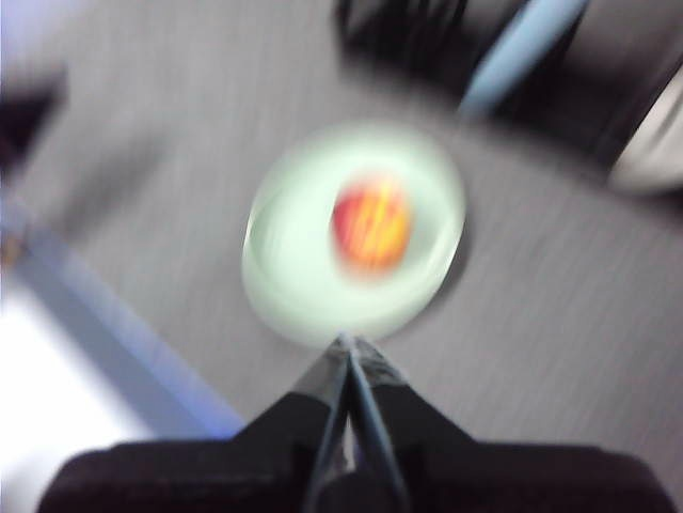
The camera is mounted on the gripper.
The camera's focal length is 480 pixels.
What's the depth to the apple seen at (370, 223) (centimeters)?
38.5 cm.

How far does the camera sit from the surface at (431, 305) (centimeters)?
41.7 cm.

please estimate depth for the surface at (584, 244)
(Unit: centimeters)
42.0 cm.

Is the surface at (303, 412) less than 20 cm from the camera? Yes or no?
Yes.

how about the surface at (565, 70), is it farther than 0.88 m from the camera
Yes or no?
No.

